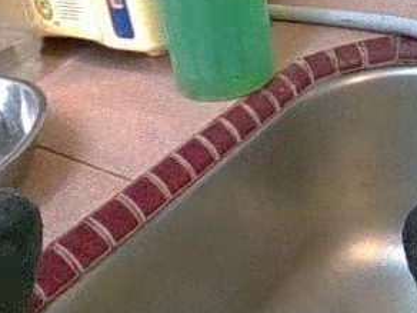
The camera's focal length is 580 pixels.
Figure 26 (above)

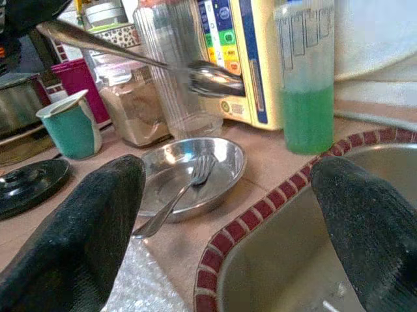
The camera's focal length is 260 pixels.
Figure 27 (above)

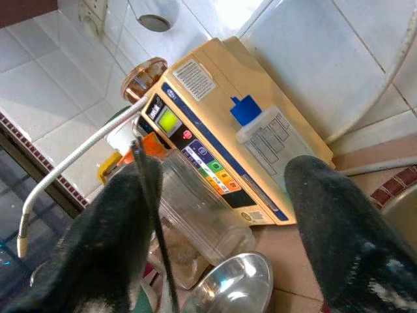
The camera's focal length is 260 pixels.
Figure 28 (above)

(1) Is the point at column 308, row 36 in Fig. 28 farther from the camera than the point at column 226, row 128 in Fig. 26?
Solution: Yep
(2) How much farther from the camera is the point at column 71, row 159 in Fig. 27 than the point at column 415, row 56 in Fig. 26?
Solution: 12.9 cm
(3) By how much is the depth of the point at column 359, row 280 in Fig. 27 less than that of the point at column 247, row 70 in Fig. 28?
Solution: 31.2 cm
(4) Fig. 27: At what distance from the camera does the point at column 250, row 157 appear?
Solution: 35.3 cm
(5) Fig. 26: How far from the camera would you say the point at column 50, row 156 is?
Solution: 30.8 cm
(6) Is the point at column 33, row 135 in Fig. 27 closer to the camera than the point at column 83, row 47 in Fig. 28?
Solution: Yep
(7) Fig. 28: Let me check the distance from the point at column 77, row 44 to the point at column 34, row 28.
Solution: 14.1 cm
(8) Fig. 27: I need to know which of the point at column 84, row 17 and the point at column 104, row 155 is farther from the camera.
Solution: The point at column 84, row 17
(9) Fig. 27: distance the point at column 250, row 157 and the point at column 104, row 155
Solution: 27.5 cm
